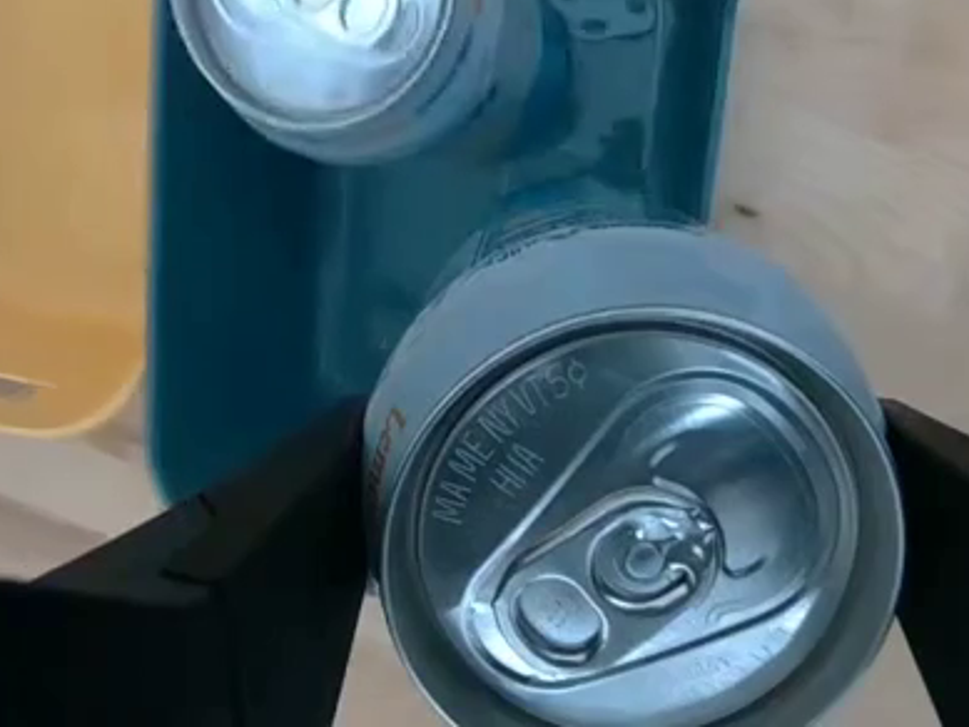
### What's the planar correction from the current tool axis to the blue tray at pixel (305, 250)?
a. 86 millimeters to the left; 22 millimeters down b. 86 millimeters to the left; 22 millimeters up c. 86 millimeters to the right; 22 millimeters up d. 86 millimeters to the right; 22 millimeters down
a. 86 millimeters to the left; 22 millimeters down

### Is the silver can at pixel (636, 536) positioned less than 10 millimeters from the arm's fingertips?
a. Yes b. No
b. No

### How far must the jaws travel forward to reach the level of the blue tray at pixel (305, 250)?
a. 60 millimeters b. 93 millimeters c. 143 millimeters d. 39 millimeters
c. 143 millimeters

